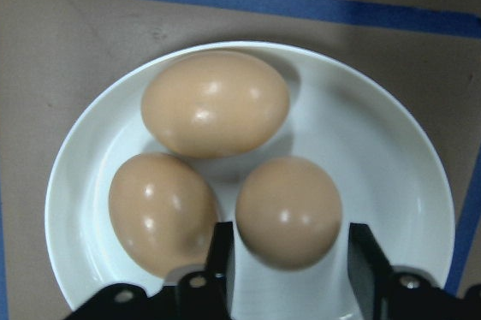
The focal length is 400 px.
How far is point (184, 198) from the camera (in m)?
0.15
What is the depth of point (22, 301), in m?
0.22
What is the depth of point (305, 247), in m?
0.13
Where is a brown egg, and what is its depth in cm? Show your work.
Pixel: (216, 104)
Opposite edges: (141, 104), (288, 104)
Size in the image = 288 - 141 = 147 px
Physical size ≈ 5.8 cm
Distance = focal length * physical size / size in the image = 400 * 5.8 / 147 = 15.8 cm
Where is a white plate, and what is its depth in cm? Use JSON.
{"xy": [346, 124], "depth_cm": 17.6}
